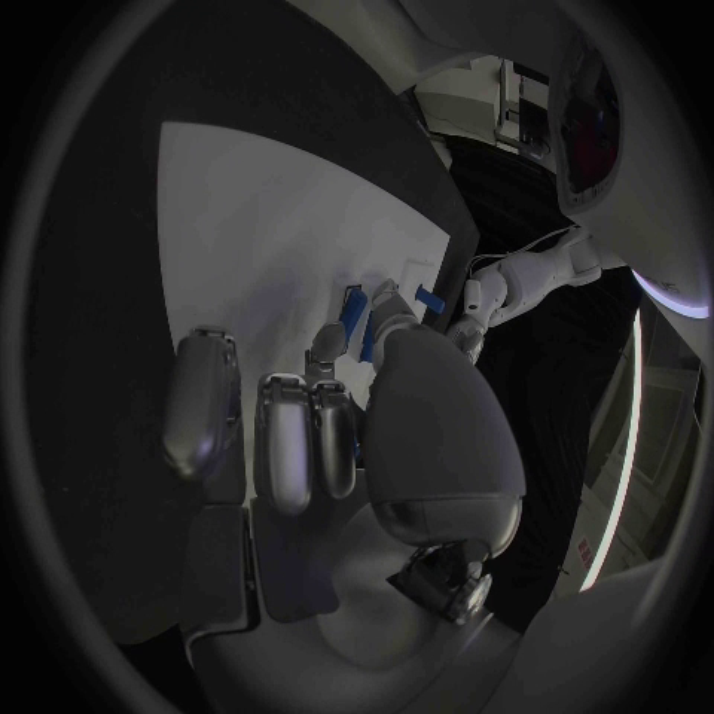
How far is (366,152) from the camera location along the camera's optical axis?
4.80 inches

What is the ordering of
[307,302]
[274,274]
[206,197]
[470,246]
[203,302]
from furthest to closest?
[470,246], [307,302], [274,274], [203,302], [206,197]

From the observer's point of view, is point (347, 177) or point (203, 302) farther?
point (347, 177)

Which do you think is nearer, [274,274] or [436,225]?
[274,274]

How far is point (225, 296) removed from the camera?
0.318 ft

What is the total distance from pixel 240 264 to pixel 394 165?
0.149 meters

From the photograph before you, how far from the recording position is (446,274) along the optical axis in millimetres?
403

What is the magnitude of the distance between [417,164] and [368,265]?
0.109 m

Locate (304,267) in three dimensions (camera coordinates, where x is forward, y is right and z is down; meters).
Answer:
(0.131, -0.032, -0.049)

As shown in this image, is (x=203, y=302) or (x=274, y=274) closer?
(x=203, y=302)

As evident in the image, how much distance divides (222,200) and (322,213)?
0.217 feet

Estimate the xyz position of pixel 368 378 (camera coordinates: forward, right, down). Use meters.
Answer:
(0.295, 0.025, 0.026)

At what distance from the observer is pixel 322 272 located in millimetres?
145

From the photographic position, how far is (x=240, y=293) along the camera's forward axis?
0.103 m

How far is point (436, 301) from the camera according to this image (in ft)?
0.878

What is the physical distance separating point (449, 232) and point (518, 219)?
1074mm

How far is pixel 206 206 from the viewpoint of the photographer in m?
0.069

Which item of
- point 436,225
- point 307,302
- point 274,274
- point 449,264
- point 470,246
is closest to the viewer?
point 274,274

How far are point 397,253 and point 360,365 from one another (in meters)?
0.120

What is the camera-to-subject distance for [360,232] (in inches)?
6.13

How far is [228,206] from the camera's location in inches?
3.05

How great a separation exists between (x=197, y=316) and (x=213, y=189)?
0.171 feet

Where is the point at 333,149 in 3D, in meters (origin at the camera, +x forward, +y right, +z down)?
(0.104, -0.011, -0.108)
